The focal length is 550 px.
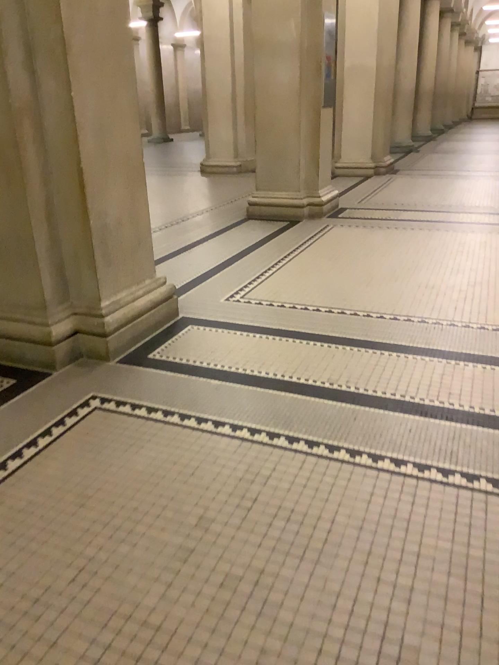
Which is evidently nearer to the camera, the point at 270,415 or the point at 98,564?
the point at 98,564

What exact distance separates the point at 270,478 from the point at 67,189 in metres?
1.73

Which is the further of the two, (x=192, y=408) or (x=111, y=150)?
(x=111, y=150)

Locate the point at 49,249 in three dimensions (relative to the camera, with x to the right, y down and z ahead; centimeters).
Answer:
(-100, -38, 276)

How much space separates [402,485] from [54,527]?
3.77 feet

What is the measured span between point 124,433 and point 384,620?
125 cm

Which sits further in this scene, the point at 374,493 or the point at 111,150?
the point at 111,150

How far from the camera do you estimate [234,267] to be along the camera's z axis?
177 inches

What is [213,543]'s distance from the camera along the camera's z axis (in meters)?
1.66

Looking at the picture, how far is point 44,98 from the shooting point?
253 cm

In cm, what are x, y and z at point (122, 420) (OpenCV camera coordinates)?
(-54, 41, 235)

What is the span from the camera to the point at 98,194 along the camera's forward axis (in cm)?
274

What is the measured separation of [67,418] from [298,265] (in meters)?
2.60

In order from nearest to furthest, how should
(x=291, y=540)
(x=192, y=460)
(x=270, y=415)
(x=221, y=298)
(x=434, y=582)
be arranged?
1. (x=434, y=582)
2. (x=291, y=540)
3. (x=192, y=460)
4. (x=270, y=415)
5. (x=221, y=298)

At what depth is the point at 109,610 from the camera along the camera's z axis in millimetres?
1443

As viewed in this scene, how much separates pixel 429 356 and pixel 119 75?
212 centimetres

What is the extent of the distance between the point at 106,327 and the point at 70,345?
206mm

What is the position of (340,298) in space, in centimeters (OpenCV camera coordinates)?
(62, -18, 374)

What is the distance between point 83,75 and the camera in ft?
8.42

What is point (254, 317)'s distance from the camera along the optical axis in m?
3.47

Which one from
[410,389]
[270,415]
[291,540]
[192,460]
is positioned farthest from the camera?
[410,389]

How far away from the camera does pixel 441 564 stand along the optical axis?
5.12ft

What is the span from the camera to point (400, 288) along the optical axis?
3.90 meters
